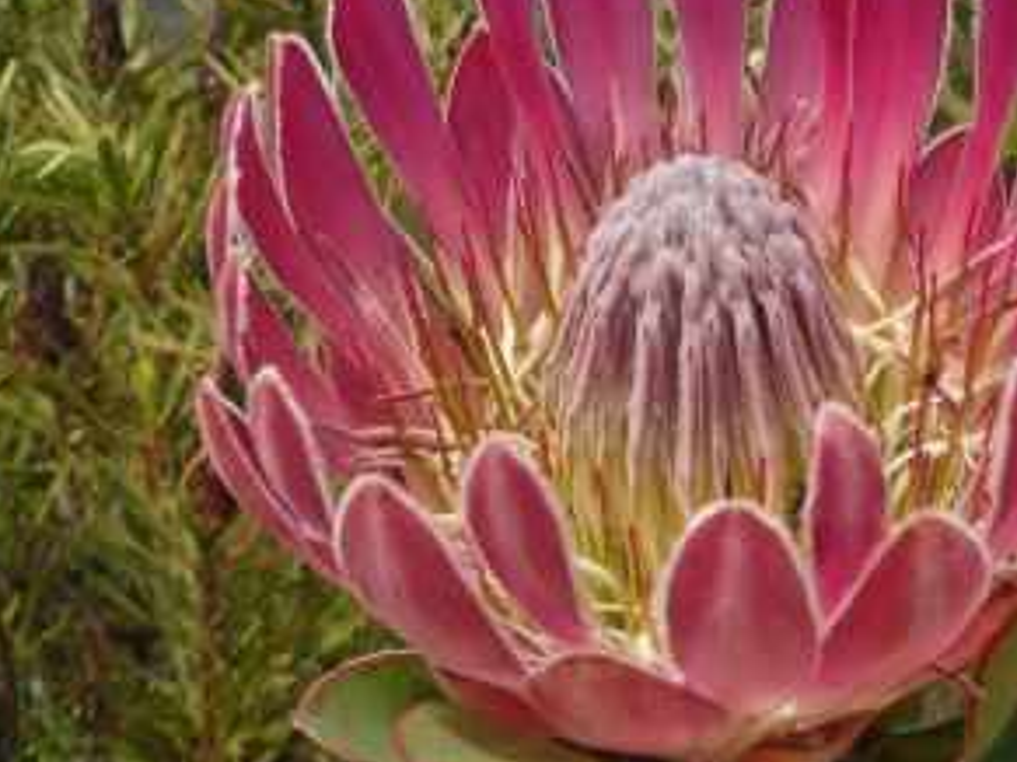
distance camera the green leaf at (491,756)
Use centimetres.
30.1 cm
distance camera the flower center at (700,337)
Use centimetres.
37.5 cm
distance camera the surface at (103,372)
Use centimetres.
49.7 cm
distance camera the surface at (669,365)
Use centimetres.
37.7 cm
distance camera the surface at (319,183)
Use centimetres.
36.4 cm
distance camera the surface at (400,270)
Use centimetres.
37.9 cm
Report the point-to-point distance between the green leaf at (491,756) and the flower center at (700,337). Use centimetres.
9.7 cm
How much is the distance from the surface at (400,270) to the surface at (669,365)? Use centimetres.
4.8 cm
